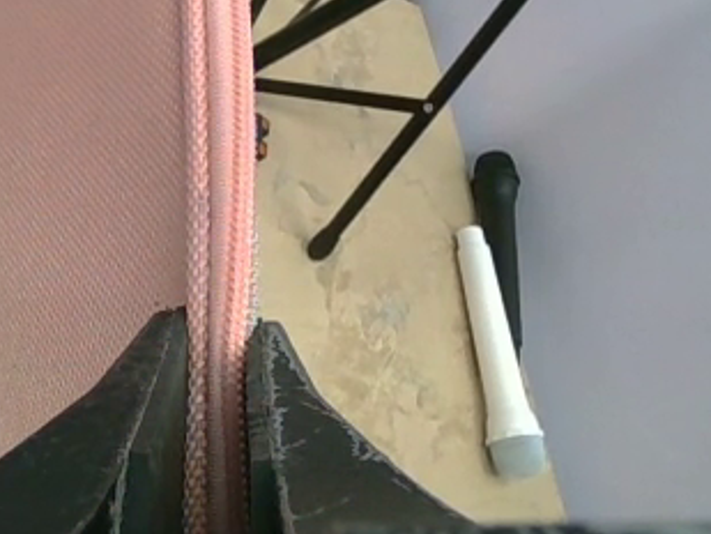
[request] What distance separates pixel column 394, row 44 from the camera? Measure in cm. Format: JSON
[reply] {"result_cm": 92.8}
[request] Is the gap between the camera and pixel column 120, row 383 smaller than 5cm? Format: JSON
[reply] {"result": false}
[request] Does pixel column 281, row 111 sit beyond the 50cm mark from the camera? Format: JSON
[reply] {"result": true}
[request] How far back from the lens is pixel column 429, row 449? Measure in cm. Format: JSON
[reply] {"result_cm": 74.6}
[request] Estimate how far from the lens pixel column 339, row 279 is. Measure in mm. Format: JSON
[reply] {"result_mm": 718}
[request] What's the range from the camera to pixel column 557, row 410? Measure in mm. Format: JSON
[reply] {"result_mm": 922}
